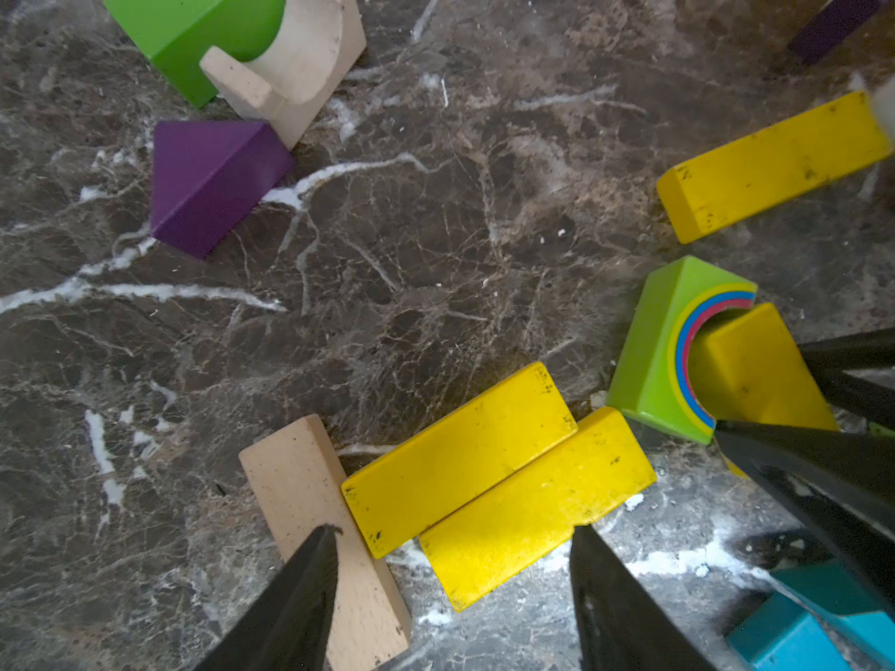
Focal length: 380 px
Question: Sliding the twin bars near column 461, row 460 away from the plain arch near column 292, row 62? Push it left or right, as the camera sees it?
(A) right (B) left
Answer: (A)

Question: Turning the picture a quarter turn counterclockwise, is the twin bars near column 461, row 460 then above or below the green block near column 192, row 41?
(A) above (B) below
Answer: (A)

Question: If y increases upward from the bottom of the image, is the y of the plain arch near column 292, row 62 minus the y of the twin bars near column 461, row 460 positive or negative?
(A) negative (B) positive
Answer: (B)

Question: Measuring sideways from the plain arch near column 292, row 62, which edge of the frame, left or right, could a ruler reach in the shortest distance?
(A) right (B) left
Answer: (B)

